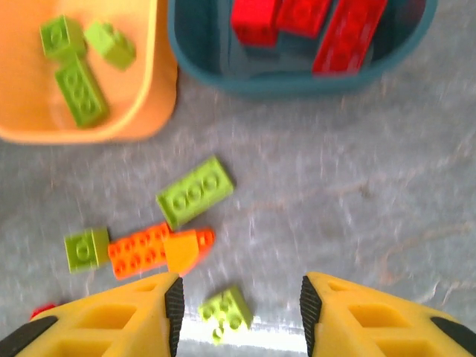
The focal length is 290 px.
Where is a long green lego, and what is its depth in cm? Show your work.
Position in the image: (207, 185)
Opposite edges: (163, 213), (225, 172)
Apparent size = √((225 - 163)² + (213 - 172)²) = 74 px
Real size ≈ 6.5 cm
Depth = focal length × real size / apparent size = 290 × 6.5 / 74 = 25.5 cm
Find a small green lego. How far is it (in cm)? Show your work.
Position in the image: (86, 247)
Opposite edges: (66, 253), (107, 246)
Apparent size = √((107 - 66)² + (253 - 246)²) = 42 px
Real size ≈ 3.7 cm
Depth = focal length × real size / apparent size = 290 × 3.7 / 42 = 25.5 cm
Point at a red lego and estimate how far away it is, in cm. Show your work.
Position in the image: (347, 39)
Opposite edges: (328, 27), (369, 44)
Apparent size = √((369 - 328)² + (44 - 27)²) = 44 px
Real size ≈ 3.2 cm
Depth = focal length × real size / apparent size = 290 × 3.2 / 44 = 21.1 cm
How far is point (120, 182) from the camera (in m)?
0.275
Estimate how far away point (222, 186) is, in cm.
24.0
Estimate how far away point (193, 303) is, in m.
0.251
